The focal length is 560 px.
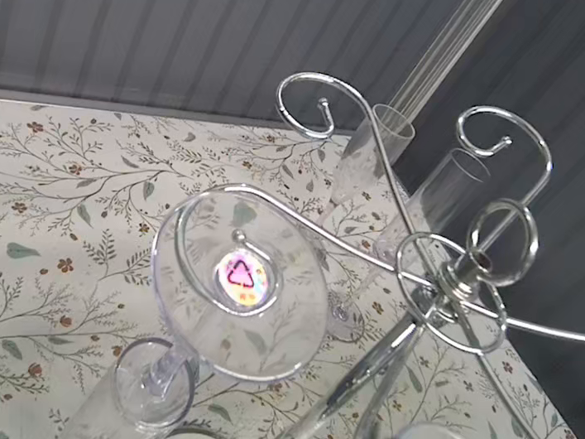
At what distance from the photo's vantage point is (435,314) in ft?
0.864

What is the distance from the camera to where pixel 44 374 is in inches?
18.66

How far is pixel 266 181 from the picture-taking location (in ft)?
2.643

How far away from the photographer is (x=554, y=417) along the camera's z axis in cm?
79.4

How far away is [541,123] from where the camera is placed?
88.2 cm

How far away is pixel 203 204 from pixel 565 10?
0.814 m

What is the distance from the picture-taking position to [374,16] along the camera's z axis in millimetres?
877

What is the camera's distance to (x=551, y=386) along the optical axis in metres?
0.889

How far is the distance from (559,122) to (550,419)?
1.252 ft

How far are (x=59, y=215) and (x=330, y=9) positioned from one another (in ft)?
1.623

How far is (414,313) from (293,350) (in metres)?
0.070

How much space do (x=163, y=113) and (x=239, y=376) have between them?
25.61 inches

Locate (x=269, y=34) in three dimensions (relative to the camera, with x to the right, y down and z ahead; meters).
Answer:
(-0.038, -0.261, 0.811)

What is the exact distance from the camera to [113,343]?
0.527m

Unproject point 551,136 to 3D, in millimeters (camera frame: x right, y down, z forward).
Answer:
(375, -121, 871)

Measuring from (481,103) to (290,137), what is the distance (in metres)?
0.320

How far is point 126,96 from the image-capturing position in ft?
2.569

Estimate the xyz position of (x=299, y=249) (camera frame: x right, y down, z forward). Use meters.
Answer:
(0.001, 0.010, 0.227)
